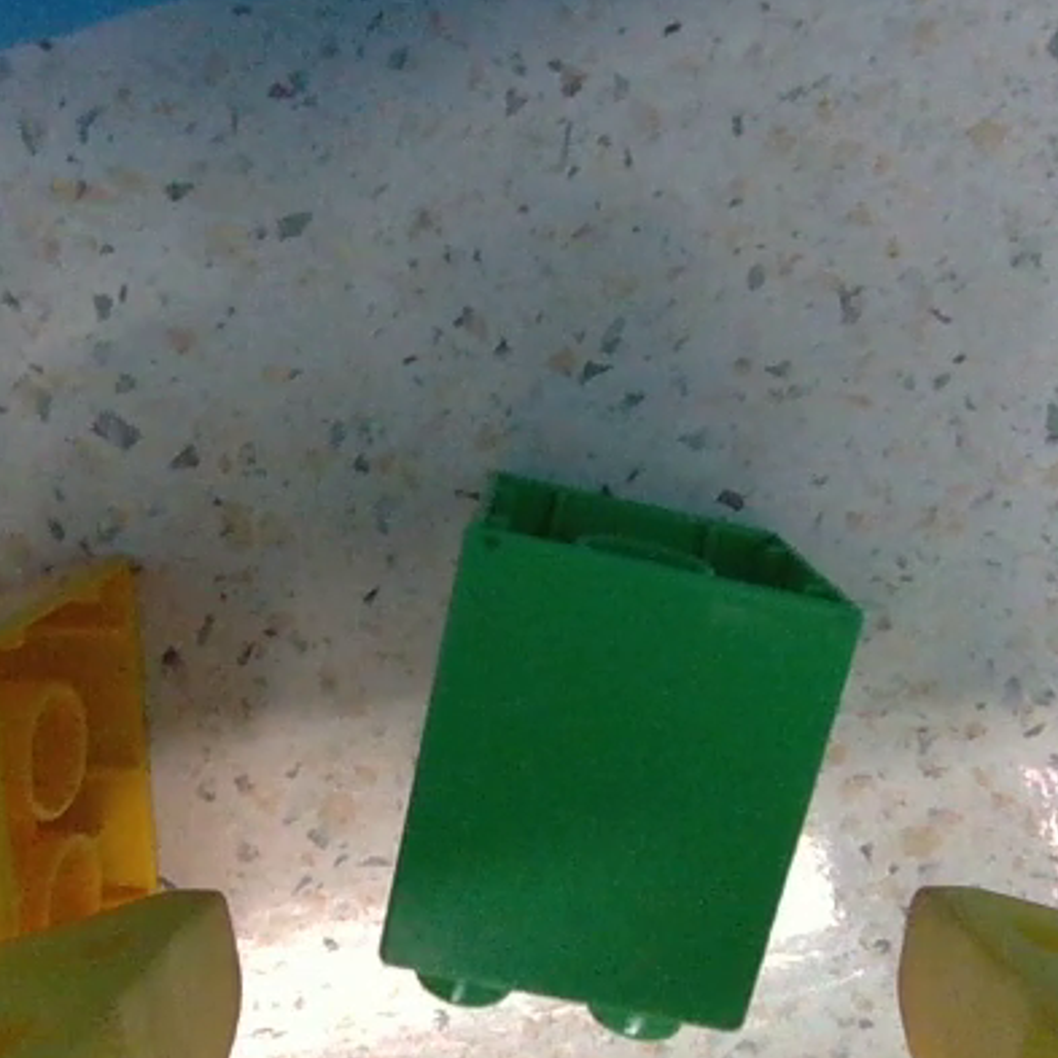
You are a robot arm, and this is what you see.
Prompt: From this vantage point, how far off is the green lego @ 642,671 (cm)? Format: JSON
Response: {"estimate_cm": 8.2}

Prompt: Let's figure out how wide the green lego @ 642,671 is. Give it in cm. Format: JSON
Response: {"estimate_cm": 3.1}

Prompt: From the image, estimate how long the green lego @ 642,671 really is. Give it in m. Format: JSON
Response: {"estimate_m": 0.047}

